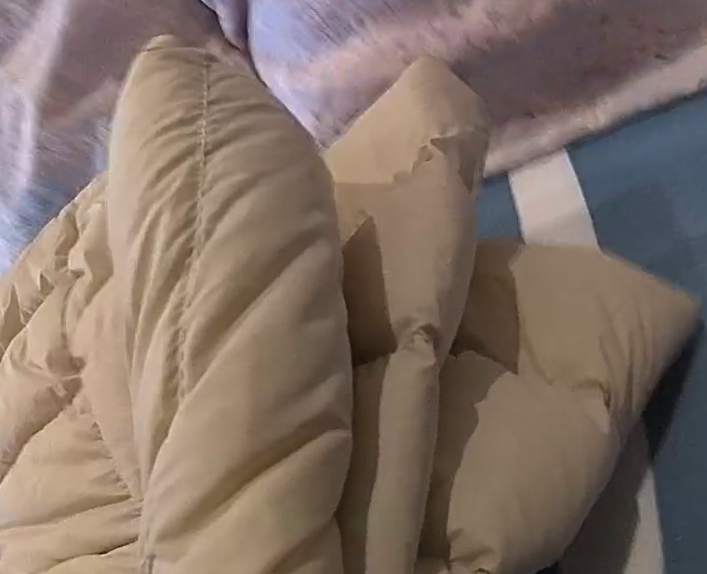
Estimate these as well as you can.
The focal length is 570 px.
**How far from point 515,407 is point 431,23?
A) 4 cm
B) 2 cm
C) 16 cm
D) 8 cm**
C) 16 cm

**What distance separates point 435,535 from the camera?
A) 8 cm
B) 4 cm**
A) 8 cm

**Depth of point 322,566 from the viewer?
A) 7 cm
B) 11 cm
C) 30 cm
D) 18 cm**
A) 7 cm

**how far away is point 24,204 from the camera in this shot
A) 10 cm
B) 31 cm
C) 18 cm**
B) 31 cm

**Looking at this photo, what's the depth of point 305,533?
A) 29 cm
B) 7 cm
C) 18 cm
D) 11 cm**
B) 7 cm

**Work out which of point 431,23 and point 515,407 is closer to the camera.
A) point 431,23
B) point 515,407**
B) point 515,407

